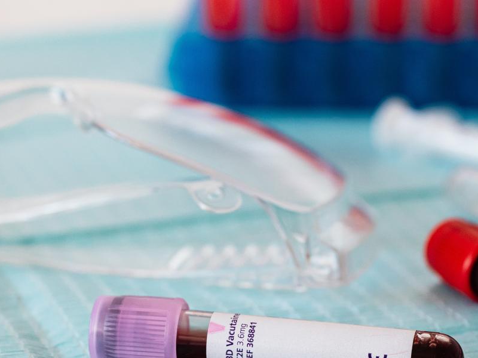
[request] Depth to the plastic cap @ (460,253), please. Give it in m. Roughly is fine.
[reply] Approximately 0.37 m.
